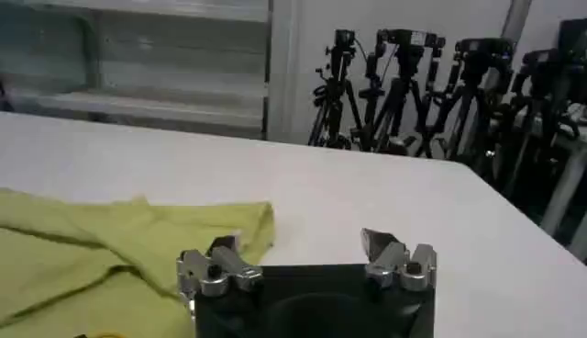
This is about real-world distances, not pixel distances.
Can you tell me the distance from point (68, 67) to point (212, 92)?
0.63 meters

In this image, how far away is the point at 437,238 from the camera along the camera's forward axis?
0.38m

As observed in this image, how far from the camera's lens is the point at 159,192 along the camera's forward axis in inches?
16.88

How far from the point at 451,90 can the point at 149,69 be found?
4.621 ft

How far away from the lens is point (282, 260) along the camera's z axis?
12.50 inches

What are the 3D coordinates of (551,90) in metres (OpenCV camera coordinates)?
(0.975, -0.322, 1.151)

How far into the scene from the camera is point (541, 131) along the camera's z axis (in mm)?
1134

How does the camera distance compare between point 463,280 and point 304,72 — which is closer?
point 463,280

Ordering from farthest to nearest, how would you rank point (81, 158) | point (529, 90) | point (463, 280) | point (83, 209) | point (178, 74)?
point (178, 74) > point (529, 90) > point (81, 158) > point (83, 209) > point (463, 280)

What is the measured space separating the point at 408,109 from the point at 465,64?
269mm

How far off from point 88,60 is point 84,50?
0.04 metres

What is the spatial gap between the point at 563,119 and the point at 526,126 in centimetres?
11.2

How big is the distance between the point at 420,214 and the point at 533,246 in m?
0.14

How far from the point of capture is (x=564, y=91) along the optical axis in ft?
3.68

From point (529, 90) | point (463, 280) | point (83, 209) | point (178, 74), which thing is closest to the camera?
point (463, 280)

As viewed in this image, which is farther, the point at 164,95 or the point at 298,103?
the point at 298,103

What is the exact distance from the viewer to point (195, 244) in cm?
32.4

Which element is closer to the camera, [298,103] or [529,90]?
[529,90]

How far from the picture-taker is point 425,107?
1.30 m

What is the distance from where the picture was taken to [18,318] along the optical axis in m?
0.23

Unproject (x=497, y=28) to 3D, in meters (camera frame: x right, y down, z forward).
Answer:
(0.987, -0.721, 1.479)

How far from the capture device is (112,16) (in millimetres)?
1393

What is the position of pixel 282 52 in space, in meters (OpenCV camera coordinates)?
(-0.067, -0.573, 1.427)
